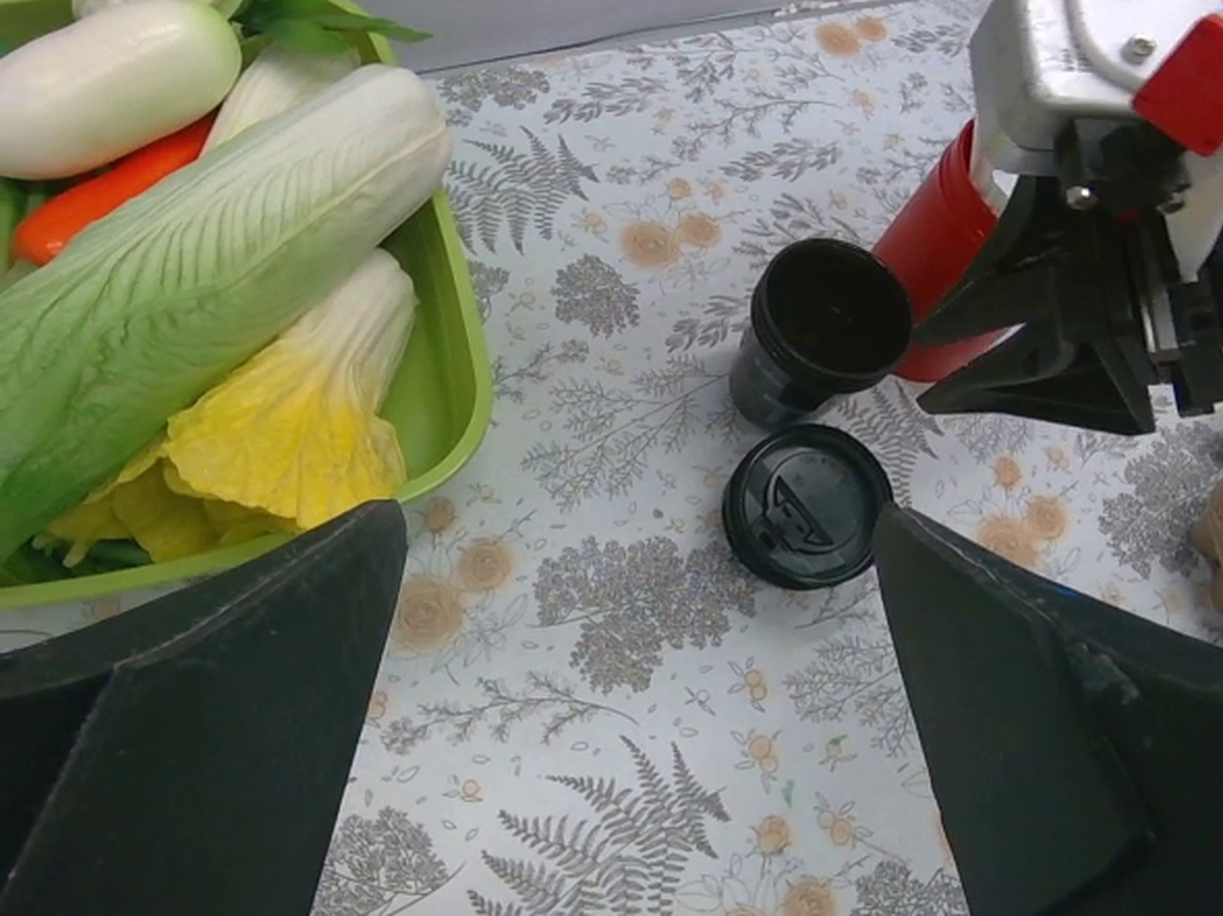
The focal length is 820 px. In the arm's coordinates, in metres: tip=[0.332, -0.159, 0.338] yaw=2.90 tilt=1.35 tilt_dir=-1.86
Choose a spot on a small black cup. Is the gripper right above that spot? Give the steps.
Small black cup: at (832, 313)
Spot straight below the gripper: (511, 725)
Offset right in the picture ~ 0.151 m
Offset up in the picture ~ 0.210 m
Picture right, in the arm's axes = (cos(yaw), sin(yaw)) = (cos(2.90), sin(2.90)) = (-0.971, 0.239)
Picture up, in the arm's axes = (-sin(yaw), cos(yaw)) = (-0.239, -0.971)
Move = offset right * picture right + offset up * picture up = 0.151 * (-0.971, 0.239) + 0.210 * (-0.239, -0.971) = (-0.197, -0.168) m
Goal = tip + move = (0.332, -0.159) + (-0.197, -0.168) = (0.135, -0.327) m
Distance to move = sqrt((-0.197)**2 + (-0.168)**2) = 0.259 m
Lined up (within 0.02 m)? 0.259 >= 0.02, so no
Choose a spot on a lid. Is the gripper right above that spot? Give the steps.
Lid: at (809, 492)
Spot straight below the gripper: (511, 725)
Offset right in the picture ~ 0.157 m
Offset up in the picture ~ 0.129 m
Picture right, in the arm's axes = (cos(yaw), sin(yaw)) = (cos(2.90), sin(2.90)) = (-0.971, 0.239)
Picture up, in the arm's axes = (-sin(yaw), cos(yaw)) = (-0.239, -0.971)
Move = offset right * picture right + offset up * picture up = 0.157 * (-0.971, 0.239) + 0.129 * (-0.239, -0.971) = (-0.183, -0.088) m
Goal = tip + move = (0.332, -0.159) + (-0.183, -0.088) = (0.149, -0.247) m
Distance to move = sqrt((-0.183)**2 + (-0.088)**2) = 0.203 m
Lined up (within 0.02 m)? 0.203 >= 0.02, so no
